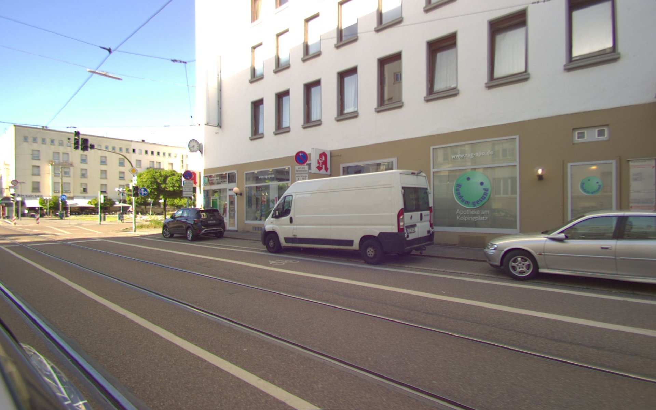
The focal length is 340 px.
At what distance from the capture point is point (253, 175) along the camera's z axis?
20192 millimetres

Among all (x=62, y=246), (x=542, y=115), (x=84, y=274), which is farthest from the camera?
(x=62, y=246)

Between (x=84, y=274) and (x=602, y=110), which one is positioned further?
(x=602, y=110)

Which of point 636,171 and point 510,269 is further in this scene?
point 636,171

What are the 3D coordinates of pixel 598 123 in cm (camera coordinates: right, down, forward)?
(744, -211, 920)

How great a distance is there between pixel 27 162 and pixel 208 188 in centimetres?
7342

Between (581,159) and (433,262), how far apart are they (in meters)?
4.93

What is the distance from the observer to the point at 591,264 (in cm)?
624

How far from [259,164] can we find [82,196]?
3108 inches

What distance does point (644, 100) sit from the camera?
8.60 metres

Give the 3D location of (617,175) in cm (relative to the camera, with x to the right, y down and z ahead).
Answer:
(769, -72, 891)

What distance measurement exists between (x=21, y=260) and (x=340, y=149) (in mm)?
11780

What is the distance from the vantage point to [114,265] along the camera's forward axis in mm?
9343

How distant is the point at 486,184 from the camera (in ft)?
36.3

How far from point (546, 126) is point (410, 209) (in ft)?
16.4

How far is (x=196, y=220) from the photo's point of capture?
16.3 meters

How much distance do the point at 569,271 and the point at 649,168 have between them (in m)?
4.52

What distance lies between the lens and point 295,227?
1101 centimetres

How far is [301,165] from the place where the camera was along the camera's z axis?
655 inches

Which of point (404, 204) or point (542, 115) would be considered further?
point (542, 115)

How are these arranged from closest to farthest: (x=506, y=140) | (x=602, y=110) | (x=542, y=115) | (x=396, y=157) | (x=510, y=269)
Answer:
(x=510, y=269) < (x=602, y=110) < (x=542, y=115) < (x=506, y=140) < (x=396, y=157)

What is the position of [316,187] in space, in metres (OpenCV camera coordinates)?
(-0.18, -0.49, 10.50)

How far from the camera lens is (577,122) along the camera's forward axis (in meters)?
9.47
